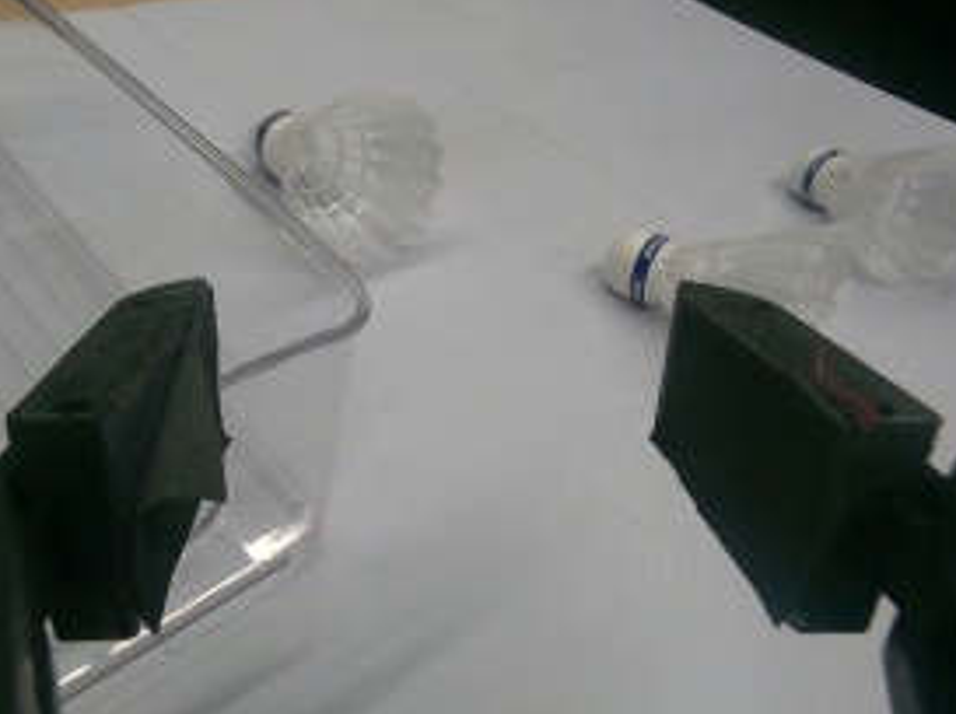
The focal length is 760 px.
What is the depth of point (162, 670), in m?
0.166
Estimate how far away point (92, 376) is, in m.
0.080
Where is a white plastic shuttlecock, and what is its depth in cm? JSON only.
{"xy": [355, 152], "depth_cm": 28.5}
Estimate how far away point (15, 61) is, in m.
0.242
